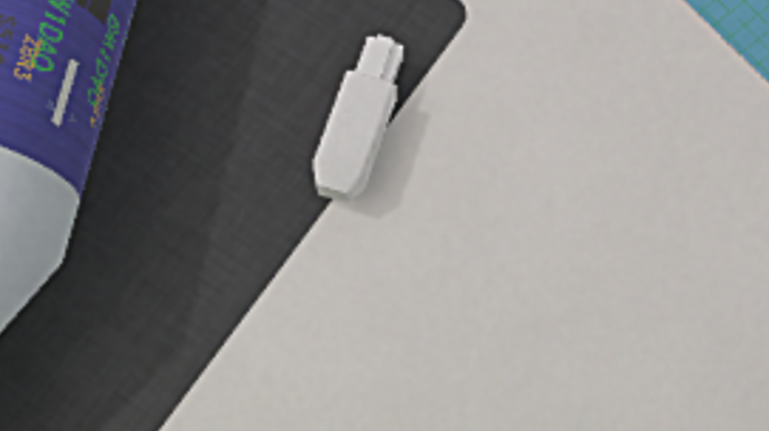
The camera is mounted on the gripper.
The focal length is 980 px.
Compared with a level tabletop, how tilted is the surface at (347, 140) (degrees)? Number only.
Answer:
0
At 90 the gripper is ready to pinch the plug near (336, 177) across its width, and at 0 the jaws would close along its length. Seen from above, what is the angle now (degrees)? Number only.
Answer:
72
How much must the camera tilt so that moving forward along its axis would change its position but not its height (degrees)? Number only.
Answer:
69
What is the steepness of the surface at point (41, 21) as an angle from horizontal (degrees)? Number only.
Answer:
36
